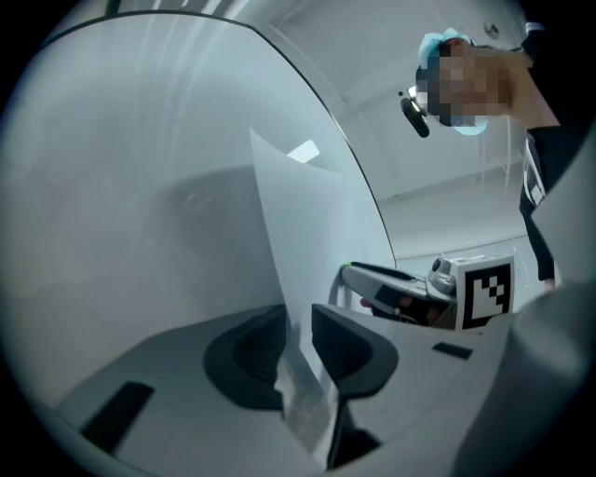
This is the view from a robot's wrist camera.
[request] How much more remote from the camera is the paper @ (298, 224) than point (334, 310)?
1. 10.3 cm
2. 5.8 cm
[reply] 2
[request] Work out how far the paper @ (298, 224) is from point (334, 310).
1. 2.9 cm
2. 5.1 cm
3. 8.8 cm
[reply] 3
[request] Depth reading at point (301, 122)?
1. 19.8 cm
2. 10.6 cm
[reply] 1
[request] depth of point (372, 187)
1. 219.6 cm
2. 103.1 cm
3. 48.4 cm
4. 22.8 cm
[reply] 1
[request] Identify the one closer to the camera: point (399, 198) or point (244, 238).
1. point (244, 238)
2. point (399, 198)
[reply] 1
